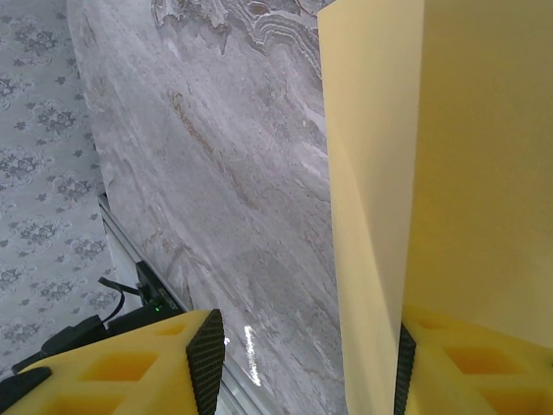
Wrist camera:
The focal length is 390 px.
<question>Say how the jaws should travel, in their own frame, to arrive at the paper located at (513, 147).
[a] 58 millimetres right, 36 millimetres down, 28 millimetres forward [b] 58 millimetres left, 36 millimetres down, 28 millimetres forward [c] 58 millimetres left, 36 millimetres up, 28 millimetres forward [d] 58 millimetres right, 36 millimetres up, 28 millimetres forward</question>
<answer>[d] 58 millimetres right, 36 millimetres up, 28 millimetres forward</answer>
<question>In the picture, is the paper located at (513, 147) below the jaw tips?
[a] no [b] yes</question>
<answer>[a] no</answer>
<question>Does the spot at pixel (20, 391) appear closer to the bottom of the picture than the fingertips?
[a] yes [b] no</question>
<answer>[a] yes</answer>
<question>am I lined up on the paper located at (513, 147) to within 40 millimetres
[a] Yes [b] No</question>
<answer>[b] No</answer>
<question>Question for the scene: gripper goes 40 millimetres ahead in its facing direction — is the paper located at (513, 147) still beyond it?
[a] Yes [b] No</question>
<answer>[b] No</answer>
